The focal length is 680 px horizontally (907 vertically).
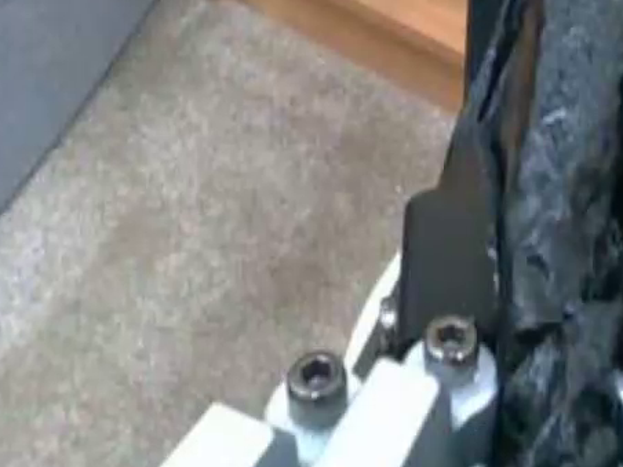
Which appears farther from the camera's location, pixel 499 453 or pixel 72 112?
pixel 72 112

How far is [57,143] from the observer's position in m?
0.607

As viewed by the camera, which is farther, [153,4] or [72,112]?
[153,4]

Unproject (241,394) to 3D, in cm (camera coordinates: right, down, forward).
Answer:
(-4.6, 8.4, 49.5)

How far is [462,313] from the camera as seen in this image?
10.3 centimetres

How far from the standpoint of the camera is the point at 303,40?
0.657 m

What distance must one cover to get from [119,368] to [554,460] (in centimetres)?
45.2

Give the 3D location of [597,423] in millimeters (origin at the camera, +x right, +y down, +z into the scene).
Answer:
(41, 21, 93)

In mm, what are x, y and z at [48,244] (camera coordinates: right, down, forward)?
(-197, 5, 562)

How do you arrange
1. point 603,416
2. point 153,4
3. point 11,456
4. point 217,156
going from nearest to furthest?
point 603,416 → point 11,456 → point 217,156 → point 153,4

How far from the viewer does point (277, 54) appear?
0.652 metres

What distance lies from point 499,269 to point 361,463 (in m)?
0.039

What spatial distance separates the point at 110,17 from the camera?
62.5 cm

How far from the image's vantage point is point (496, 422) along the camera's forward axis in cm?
9.7

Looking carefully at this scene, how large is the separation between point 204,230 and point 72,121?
0.480 feet

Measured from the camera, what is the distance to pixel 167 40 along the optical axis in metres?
0.666

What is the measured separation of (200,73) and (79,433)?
26.7 centimetres

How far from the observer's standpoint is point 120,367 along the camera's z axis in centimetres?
50.9

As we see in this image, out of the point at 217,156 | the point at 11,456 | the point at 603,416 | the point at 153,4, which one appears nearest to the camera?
the point at 603,416

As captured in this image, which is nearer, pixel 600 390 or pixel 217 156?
pixel 600 390

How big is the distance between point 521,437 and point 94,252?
19.71 inches

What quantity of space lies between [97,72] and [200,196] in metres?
0.137

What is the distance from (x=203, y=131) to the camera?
24.07 inches
